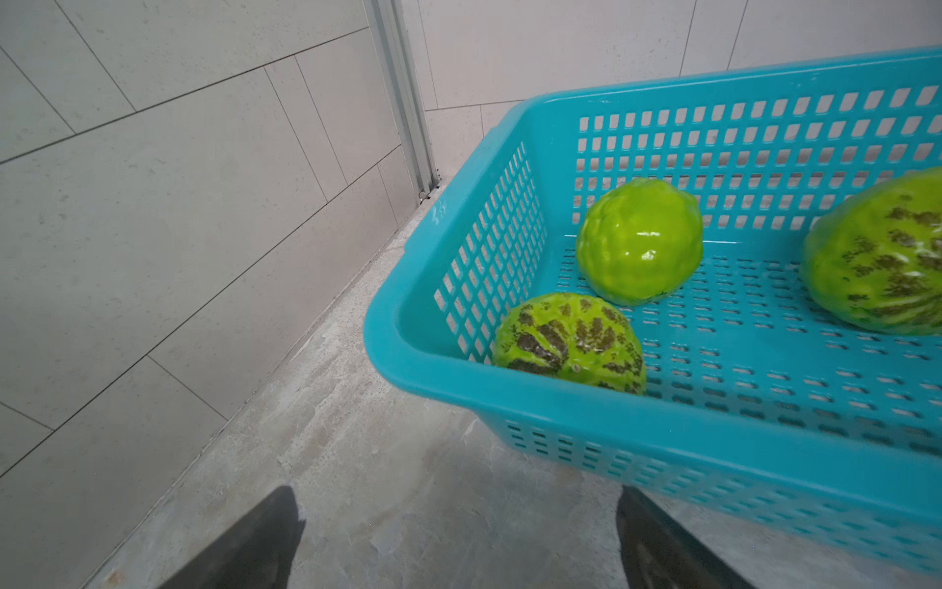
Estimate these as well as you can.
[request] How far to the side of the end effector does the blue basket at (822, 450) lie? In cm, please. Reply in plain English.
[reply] Measured sideways from the fingers, the position of the blue basket at (822, 450) is 7.0 cm to the right.
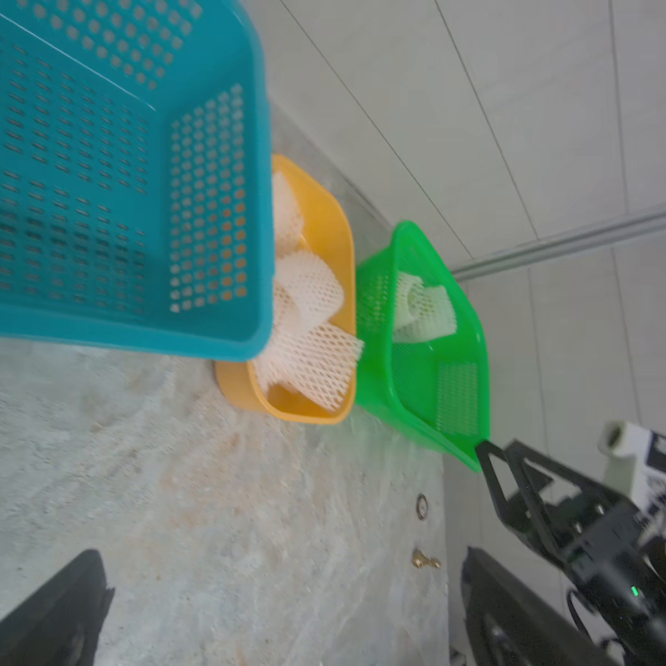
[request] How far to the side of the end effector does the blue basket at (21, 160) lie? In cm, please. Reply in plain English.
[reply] Measured sideways from the fingers, the position of the blue basket at (21, 160) is 17.7 cm to the left.
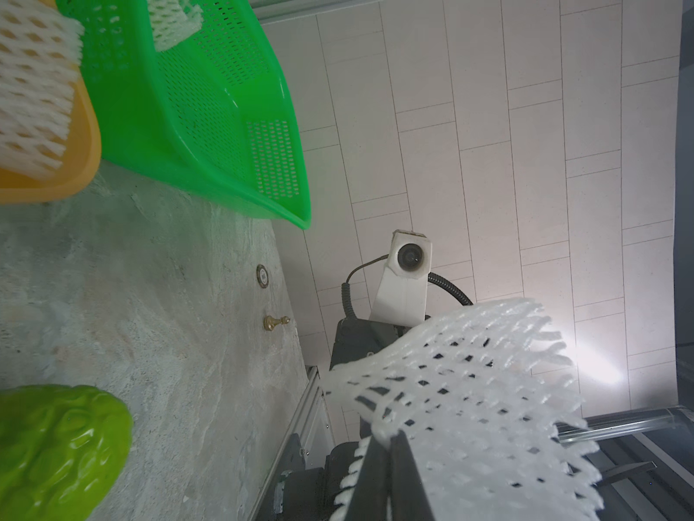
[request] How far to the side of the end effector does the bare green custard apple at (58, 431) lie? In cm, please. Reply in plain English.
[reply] Measured sideways from the fingers, the position of the bare green custard apple at (58, 431) is 15.1 cm to the left.
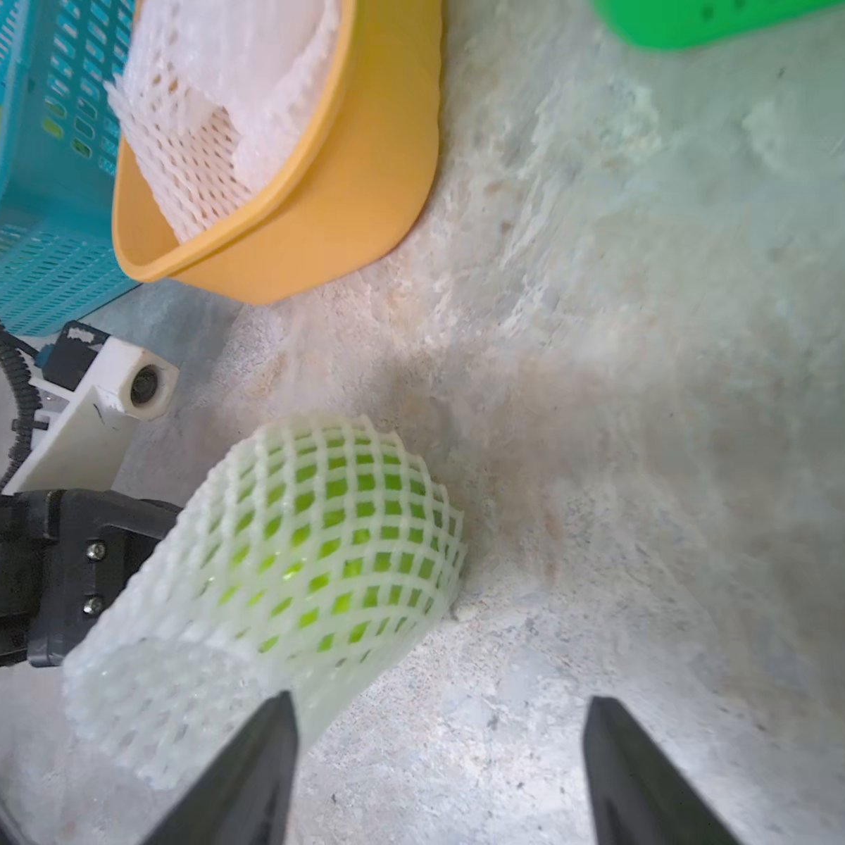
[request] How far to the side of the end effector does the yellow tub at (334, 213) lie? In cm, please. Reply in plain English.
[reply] Measured sideways from the fingers, the position of the yellow tub at (334, 213) is 4.0 cm to the left.
